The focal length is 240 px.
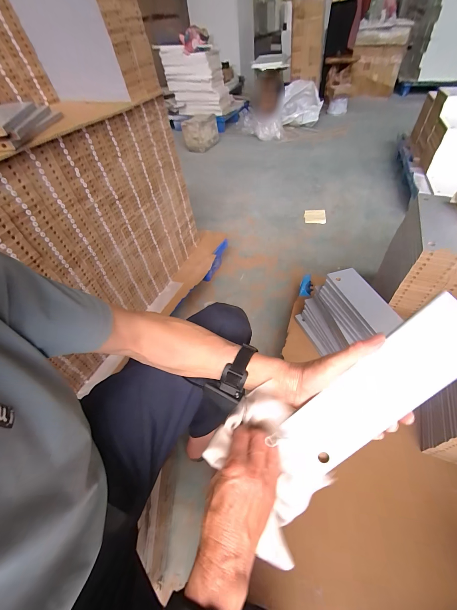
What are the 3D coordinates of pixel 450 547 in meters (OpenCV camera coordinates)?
(0.442, 0.482, 0.394)

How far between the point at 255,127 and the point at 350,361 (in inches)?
109.82

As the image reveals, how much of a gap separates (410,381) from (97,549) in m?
0.416

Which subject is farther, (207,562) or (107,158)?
(107,158)

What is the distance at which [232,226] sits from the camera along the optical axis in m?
1.596

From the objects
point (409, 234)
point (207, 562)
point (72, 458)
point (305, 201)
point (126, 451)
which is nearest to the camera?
point (207, 562)

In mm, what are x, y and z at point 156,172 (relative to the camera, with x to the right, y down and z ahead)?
(-232, -431, 896)

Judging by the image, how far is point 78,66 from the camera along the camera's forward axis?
30.30 inches

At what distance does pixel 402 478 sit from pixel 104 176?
1.068 m

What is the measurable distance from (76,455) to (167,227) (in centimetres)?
84.8

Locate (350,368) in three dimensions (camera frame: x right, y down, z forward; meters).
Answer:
(0.153, 0.081, 0.282)

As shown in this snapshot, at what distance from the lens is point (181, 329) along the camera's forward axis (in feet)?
1.205

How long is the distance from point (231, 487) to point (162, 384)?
212mm

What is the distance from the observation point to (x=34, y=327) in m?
0.237

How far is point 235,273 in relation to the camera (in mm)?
1273

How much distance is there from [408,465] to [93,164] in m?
1.074

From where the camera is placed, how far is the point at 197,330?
370 mm

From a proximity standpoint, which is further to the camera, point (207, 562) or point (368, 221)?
point (368, 221)

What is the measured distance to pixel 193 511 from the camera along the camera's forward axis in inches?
24.87

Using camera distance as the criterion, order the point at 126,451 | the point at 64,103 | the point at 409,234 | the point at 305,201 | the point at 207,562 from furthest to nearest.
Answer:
the point at 305,201
the point at 64,103
the point at 409,234
the point at 126,451
the point at 207,562

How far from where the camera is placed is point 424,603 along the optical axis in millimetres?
354

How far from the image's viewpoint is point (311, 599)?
0.391 metres

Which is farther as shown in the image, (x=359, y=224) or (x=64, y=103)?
(x=359, y=224)
